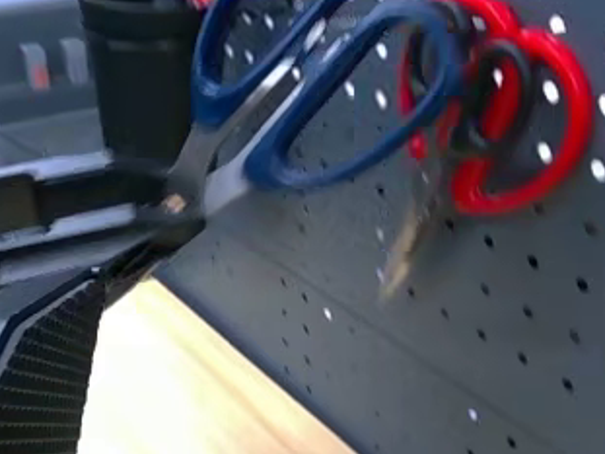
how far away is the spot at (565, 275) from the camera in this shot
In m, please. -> Around 0.294 m.
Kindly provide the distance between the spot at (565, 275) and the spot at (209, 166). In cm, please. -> Around 14.1 cm.
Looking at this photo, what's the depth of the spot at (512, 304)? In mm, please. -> Around 325 mm.
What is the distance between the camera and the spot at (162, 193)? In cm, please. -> Around 27.8 cm.
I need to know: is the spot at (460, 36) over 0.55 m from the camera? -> No.
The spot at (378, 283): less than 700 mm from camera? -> Yes.
